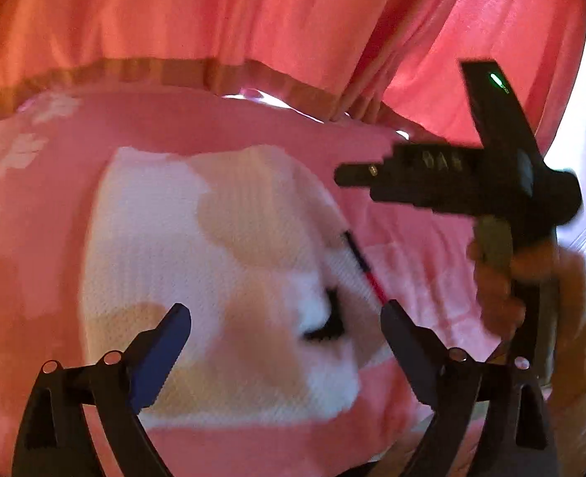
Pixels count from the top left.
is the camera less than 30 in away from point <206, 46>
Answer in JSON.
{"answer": true}
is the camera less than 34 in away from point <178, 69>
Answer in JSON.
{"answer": true}
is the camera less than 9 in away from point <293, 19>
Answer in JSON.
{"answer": false}
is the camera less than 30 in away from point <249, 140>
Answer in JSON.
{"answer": true}
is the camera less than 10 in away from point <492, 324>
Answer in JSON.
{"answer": true}
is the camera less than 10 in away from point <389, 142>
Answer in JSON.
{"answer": false}
